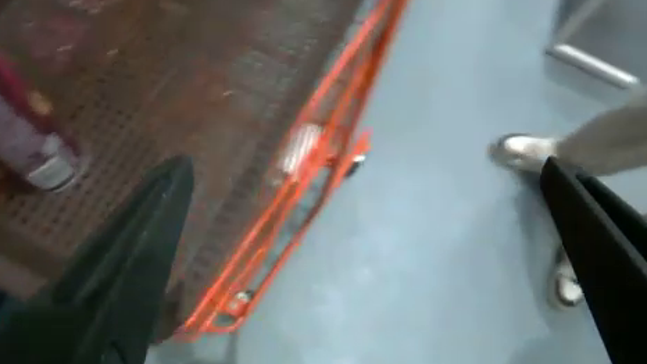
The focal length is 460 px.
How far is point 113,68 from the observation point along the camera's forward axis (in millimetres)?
448

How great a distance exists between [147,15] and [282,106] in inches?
6.83

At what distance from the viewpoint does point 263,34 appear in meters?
0.48

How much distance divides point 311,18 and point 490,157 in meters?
1.00

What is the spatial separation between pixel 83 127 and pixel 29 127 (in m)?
0.11

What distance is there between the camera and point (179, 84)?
450 millimetres

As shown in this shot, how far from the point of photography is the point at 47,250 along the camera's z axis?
0.38 m

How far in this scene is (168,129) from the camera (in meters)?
0.43

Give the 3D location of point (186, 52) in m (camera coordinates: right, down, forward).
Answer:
(-0.139, -0.132, 0.465)

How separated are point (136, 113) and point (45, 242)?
0.14m

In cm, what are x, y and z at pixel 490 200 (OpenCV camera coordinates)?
(48.3, 5.4, 128.8)

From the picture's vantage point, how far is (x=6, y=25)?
436mm

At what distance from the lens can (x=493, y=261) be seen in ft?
4.00

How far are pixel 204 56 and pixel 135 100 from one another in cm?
8.2

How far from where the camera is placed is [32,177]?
13.69 inches

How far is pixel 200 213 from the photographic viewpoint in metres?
0.40

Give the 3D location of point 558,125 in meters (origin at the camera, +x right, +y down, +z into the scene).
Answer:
(0.756, -0.181, 1.422)

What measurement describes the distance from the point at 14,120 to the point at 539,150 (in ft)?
4.12
